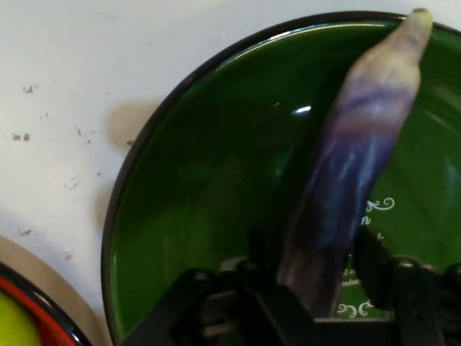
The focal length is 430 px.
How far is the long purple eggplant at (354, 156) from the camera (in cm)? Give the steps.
True size ≈ 2.8 cm
Opposite edges: (318, 143), (383, 168)
Apparent size = sqrt((383 - 318)^2 + (168 - 143)^2) = 70 px
Depth = focal length * true size / apparent size = 430 * 2.8 / 70 = 17.2 cm
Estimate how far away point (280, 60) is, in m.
0.198
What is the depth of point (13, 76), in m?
0.223
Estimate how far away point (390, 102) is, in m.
0.176
